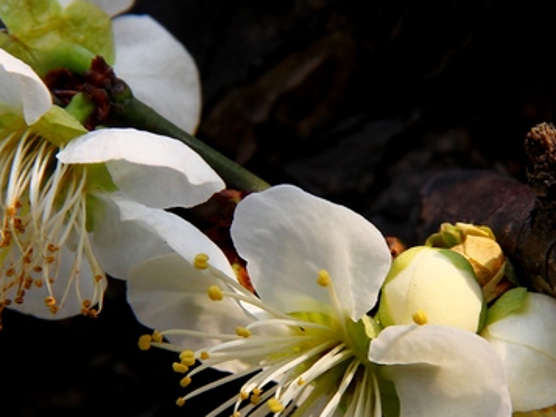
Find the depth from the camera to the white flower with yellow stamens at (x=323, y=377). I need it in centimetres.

11.9cm

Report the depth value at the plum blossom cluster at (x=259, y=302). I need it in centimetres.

11.5cm

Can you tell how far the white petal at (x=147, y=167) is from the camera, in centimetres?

11.4cm

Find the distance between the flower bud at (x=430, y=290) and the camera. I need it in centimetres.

10.9cm

